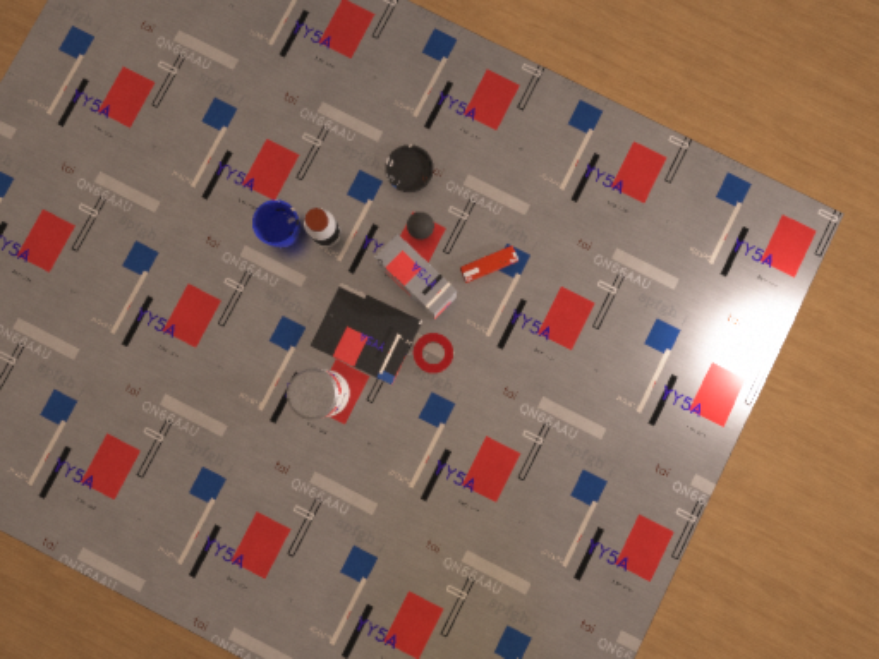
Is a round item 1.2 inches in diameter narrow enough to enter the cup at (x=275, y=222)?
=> yes
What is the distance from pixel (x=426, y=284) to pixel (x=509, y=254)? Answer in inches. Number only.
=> 5.4
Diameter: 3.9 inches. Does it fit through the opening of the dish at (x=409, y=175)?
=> no
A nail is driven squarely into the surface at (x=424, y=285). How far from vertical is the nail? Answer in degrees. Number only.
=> 0
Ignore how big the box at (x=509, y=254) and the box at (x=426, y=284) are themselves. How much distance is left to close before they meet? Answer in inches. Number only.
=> 1.0
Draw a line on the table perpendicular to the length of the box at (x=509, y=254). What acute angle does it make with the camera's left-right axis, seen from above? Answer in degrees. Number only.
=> 67
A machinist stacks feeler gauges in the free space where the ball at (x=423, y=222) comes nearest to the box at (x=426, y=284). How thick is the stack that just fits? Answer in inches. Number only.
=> 0.7
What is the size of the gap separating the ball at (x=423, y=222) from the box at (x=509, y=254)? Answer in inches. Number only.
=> 2.5
